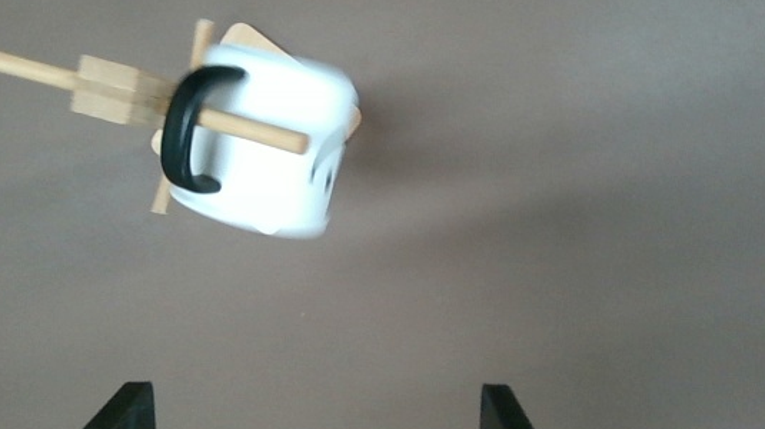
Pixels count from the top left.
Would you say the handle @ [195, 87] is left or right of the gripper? Left
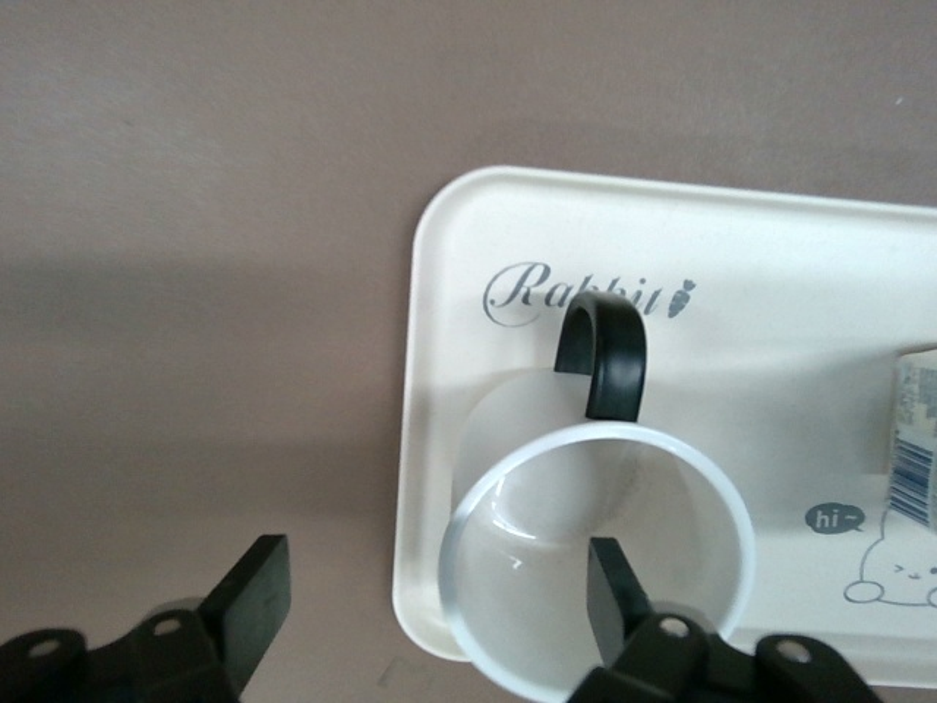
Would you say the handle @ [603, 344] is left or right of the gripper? Right
